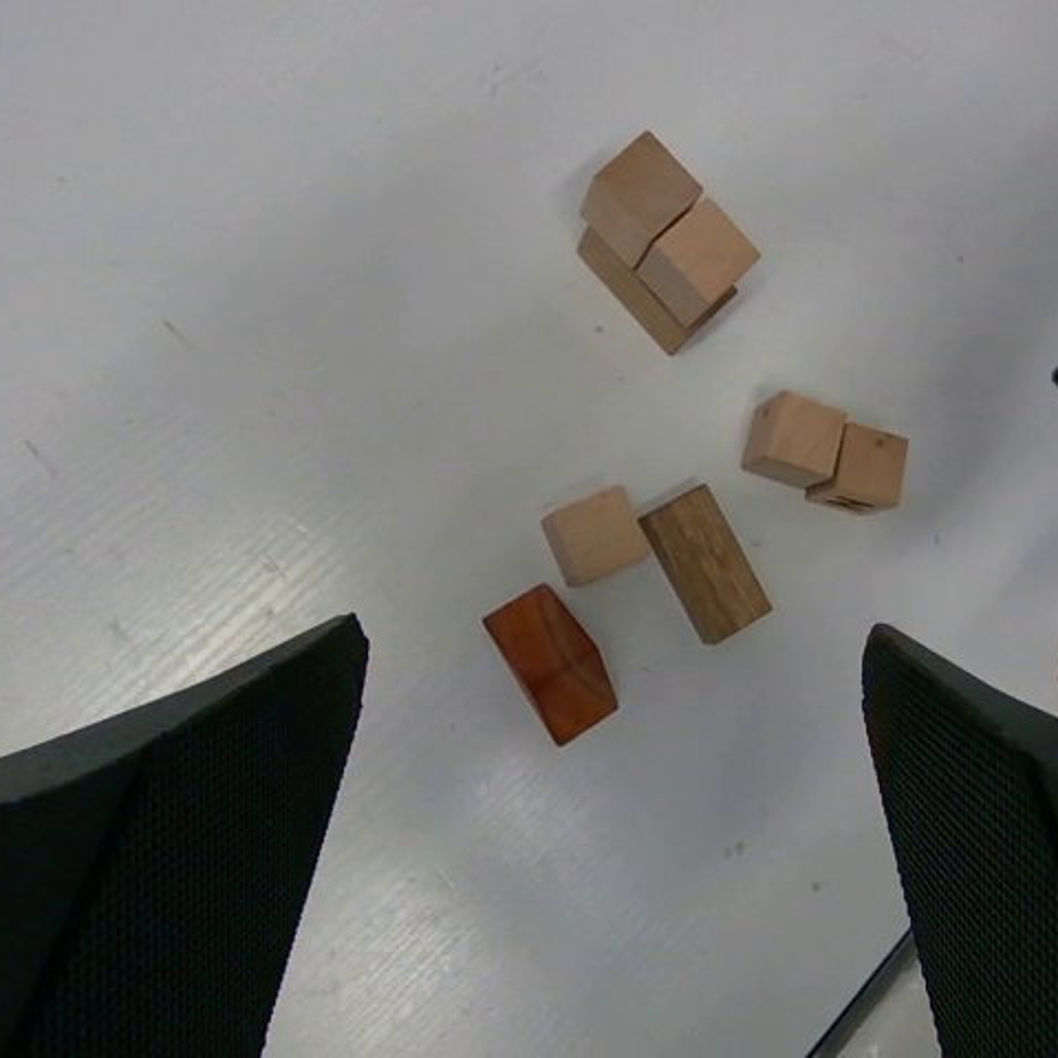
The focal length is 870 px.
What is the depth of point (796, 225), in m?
0.392
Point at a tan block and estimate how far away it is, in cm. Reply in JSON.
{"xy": [594, 534], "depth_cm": 32.4}
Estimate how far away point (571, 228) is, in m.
0.364
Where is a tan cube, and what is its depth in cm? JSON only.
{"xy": [794, 435], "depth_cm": 35.0}
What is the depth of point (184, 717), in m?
0.098
